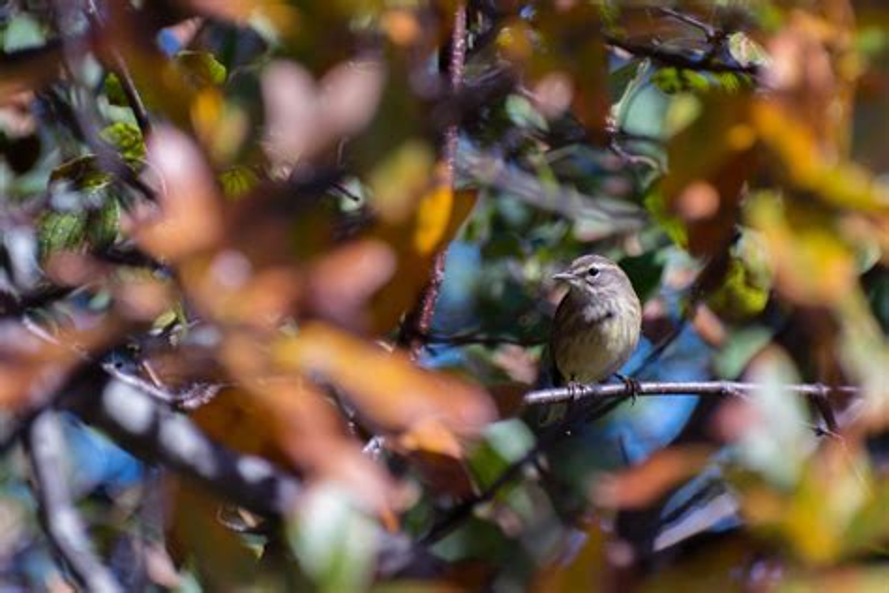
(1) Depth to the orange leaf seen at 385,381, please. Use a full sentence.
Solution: The camera is separated from the orange leaf seen at 385,381 by 76.5 cm.
